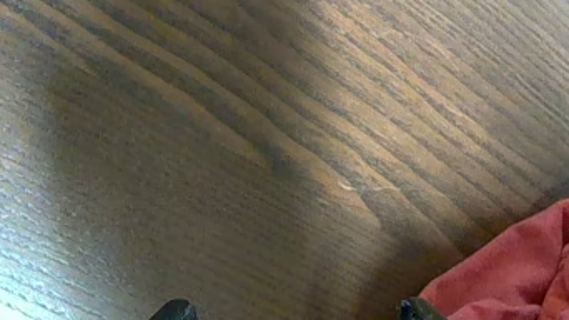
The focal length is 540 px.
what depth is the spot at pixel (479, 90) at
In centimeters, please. 27.2 cm
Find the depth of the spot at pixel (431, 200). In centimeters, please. 25.7 cm
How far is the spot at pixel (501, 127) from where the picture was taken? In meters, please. 0.277 m
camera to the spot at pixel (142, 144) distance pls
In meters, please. 0.204 m
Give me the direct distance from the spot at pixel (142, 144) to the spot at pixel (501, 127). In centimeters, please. 18.2 cm
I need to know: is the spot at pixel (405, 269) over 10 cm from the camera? Yep
